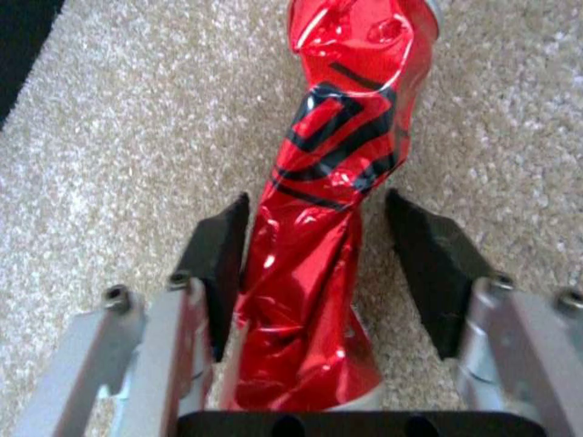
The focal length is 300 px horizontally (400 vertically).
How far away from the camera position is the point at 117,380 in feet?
0.243

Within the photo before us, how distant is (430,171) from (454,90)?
0.027 metres

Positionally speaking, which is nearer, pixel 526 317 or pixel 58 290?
pixel 526 317

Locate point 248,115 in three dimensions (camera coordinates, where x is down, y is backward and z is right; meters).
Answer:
(-0.041, -0.155, -0.023)

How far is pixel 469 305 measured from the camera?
0.252ft

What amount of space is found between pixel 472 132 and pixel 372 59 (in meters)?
0.056

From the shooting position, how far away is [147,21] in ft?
0.622

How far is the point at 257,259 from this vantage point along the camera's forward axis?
103 millimetres

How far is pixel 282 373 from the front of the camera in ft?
0.305

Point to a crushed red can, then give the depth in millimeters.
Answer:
(339, 122), 91 millimeters

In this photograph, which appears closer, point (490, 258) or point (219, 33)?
point (490, 258)

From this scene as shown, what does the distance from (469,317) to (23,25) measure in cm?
29.8

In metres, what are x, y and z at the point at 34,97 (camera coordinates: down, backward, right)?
(-0.069, -0.223, -0.193)

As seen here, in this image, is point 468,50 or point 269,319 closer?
point 269,319

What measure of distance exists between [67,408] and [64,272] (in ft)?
0.577

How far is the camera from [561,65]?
0.109 metres

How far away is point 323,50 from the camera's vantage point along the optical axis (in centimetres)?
9.2

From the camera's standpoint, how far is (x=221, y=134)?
0.160 m
